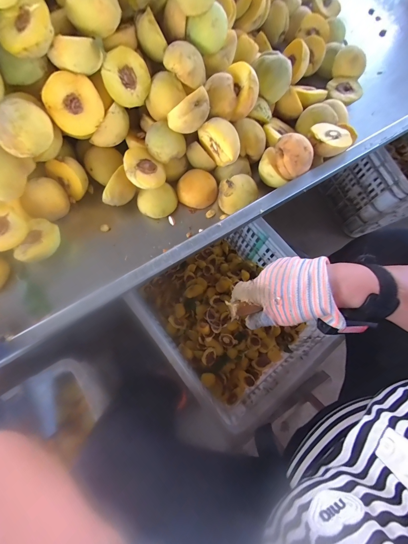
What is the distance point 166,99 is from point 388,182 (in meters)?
0.586

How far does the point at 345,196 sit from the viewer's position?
2.614 ft

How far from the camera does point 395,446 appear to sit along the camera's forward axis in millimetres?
223

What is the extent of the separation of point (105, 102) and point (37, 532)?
47.8 cm

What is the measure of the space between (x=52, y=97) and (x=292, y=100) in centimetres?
37.5

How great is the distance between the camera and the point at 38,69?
313mm

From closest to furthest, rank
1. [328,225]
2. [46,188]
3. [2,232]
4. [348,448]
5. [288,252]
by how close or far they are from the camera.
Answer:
[348,448] < [2,232] < [46,188] < [288,252] < [328,225]

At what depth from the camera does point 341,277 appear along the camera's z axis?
284 mm

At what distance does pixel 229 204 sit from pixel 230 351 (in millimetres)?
406

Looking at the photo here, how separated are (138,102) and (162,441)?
532 mm

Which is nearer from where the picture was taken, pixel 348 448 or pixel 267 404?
pixel 348 448

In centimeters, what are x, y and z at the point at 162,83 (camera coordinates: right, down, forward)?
(-6.0, -27.5, 35.8)

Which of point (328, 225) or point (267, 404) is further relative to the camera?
point (328, 225)

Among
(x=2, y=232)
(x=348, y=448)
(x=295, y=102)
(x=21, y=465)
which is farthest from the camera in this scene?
(x=295, y=102)

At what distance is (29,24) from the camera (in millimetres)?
277

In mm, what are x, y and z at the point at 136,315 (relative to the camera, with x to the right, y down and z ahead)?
(-137, 88, 502)

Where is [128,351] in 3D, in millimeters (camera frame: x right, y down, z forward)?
(-204, 215, 667)

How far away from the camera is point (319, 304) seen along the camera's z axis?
27.9 cm

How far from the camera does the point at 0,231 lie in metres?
0.345

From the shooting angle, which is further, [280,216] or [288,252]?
[280,216]

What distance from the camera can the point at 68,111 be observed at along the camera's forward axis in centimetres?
32.8

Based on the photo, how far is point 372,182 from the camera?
0.680 m

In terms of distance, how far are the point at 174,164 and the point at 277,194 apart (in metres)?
0.176
